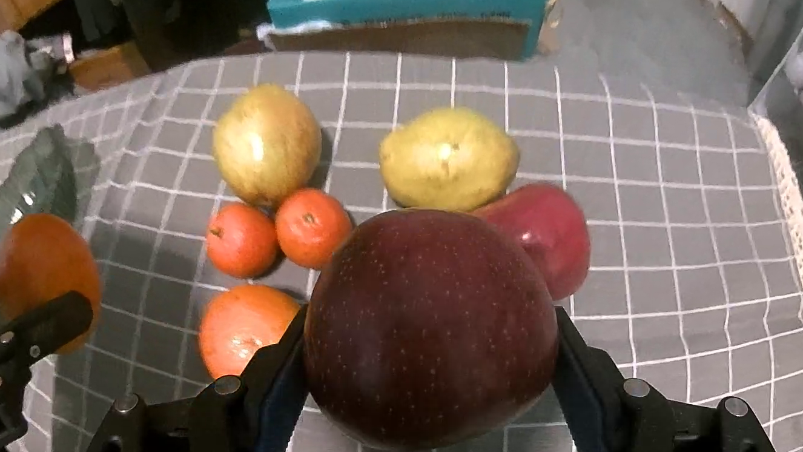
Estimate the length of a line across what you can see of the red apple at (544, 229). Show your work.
True span: about 5.6 cm
Endpoints: (509, 193), (587, 273)
Span in the image = sqrt((587 - 509)^2 + (273 - 193)^2) = 112 px
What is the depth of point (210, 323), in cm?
15.6
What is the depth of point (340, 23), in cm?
39.7
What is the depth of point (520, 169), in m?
0.251
